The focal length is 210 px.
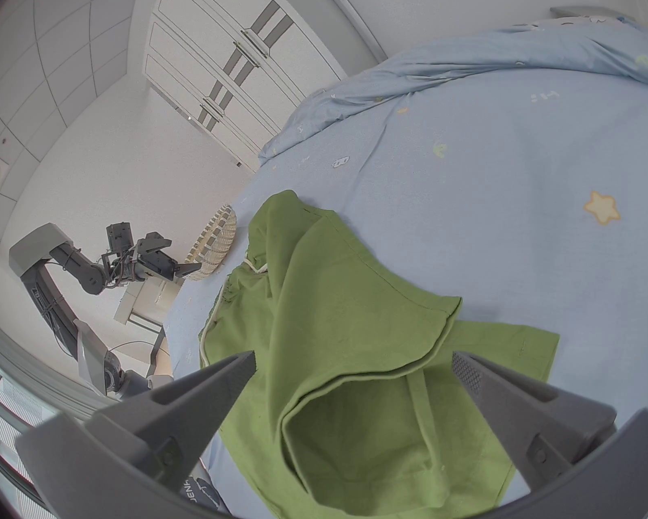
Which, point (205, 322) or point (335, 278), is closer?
point (335, 278)

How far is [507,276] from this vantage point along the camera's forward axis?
0.413ft

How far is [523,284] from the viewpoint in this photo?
0.376 ft

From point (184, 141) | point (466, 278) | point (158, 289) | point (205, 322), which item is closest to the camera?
point (466, 278)

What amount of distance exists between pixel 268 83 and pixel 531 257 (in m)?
1.605

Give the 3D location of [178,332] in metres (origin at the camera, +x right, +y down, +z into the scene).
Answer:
(-0.468, 0.233, 0.587)

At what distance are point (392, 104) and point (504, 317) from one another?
578mm

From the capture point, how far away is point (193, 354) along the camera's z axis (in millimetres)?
427

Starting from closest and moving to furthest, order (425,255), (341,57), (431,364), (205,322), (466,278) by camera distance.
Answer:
1. (431,364)
2. (466,278)
3. (425,255)
4. (205,322)
5. (341,57)

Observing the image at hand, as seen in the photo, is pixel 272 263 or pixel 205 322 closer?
pixel 272 263

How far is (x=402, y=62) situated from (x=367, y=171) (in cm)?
41.1

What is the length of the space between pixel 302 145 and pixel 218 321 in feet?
2.318

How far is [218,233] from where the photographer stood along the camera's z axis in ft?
1.807

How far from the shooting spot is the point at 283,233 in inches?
10.74

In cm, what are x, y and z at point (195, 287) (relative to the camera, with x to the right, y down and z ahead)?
(-44.6, 9.9, 67.4)

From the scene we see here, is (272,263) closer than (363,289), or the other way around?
(363,289)

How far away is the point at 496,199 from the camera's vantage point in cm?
16.1

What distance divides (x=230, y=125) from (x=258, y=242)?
5.978 ft

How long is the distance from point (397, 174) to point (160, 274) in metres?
0.506

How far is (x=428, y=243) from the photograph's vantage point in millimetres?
195

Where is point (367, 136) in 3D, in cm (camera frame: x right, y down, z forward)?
(9.3, -27.9, 42.6)

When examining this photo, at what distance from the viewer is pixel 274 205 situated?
1.024 ft

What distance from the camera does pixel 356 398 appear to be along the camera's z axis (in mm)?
142
